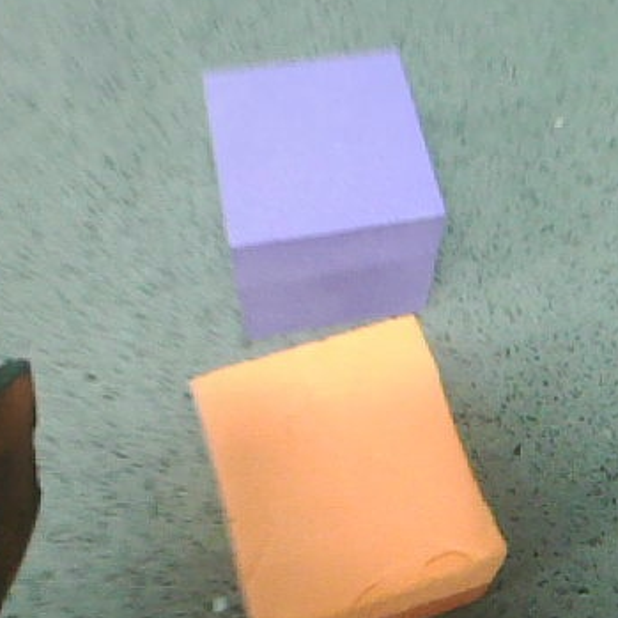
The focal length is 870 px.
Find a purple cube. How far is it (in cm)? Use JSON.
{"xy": [333, 209], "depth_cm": 23.8}
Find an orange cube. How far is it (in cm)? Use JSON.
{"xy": [365, 533], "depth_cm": 19.5}
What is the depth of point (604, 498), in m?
0.258
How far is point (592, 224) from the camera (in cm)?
30.8
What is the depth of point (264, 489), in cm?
19.9
